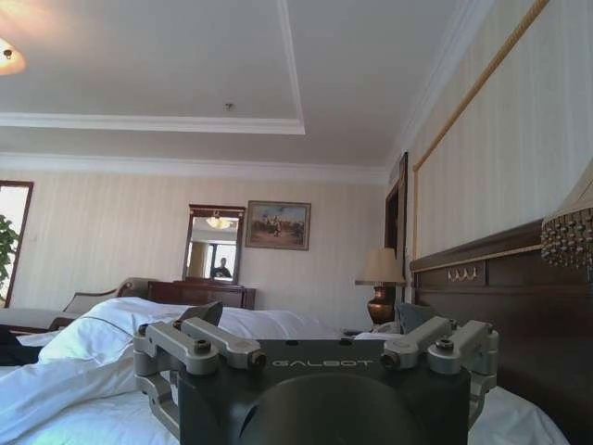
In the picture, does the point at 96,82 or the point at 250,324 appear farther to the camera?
the point at 96,82

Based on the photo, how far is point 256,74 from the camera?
298.6 centimetres

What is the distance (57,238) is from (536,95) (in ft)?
17.827

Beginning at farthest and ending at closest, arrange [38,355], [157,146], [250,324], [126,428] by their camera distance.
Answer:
[157,146]
[250,324]
[38,355]
[126,428]

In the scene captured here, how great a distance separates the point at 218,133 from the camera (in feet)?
12.902

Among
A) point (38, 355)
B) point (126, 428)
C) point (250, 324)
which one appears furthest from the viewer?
point (250, 324)

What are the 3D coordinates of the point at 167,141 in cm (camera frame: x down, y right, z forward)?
(-96.3, -146.7, 421.9)

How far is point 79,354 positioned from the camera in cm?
108.5

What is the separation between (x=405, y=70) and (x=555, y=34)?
4.971 feet

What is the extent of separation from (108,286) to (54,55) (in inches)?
112.52

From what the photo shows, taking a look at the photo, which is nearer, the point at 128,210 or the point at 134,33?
the point at 134,33

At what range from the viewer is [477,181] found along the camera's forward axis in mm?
1713

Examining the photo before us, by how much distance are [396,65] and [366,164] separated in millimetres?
2057

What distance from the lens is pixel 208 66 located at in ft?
9.534

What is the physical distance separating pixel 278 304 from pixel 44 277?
3143 millimetres

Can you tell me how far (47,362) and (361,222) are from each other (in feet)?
12.741

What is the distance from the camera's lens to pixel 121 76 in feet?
10.275

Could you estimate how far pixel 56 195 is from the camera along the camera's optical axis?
16.281ft

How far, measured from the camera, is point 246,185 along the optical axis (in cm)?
476.5

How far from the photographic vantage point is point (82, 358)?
3.512 feet

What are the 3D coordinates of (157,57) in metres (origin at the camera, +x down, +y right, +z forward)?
(-1.306, -1.057, 2.821)

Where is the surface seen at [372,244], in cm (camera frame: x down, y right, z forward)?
(24.9, 96.6, 446.0)

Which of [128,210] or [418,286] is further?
[128,210]
